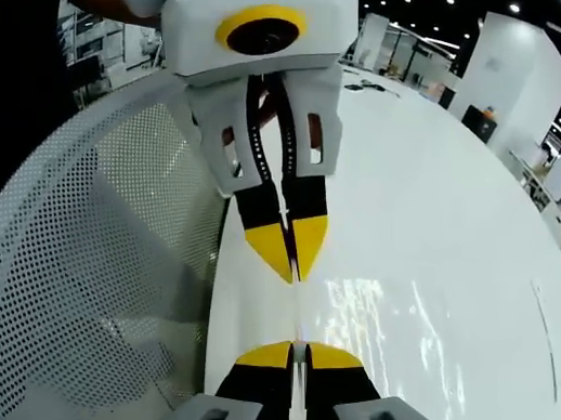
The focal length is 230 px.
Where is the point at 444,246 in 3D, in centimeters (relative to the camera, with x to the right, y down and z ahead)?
(23.3, 4.7, 26.3)

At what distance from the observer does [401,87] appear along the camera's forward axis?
4.123ft

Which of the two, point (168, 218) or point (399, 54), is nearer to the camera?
point (168, 218)

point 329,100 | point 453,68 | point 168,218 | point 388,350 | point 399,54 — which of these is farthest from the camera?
point 399,54

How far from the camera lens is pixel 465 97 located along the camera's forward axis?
1857 millimetres

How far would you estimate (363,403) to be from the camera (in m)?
0.048

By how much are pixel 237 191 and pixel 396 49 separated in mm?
6413

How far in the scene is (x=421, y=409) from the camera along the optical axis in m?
0.116

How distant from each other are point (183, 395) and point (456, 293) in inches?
12.37

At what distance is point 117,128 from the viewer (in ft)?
0.509

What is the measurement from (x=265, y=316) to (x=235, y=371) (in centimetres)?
11.0

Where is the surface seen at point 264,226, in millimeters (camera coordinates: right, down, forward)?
(-9, 10, 131)

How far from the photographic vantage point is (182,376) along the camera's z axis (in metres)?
0.132

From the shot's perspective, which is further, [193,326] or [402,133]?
[402,133]

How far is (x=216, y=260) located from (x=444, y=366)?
0.262 meters

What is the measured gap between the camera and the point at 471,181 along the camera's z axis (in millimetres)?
445

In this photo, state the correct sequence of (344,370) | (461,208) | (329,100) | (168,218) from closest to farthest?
(344,370)
(329,100)
(168,218)
(461,208)

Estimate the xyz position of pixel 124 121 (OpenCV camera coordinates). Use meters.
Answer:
(-0.142, -0.084, 0.161)

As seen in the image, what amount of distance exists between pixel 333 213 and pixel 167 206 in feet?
0.610

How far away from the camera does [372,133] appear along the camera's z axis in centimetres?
47.3

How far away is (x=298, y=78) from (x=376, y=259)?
0.202 meters

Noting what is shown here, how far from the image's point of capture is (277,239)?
0.133m

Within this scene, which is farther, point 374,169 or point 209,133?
point 374,169
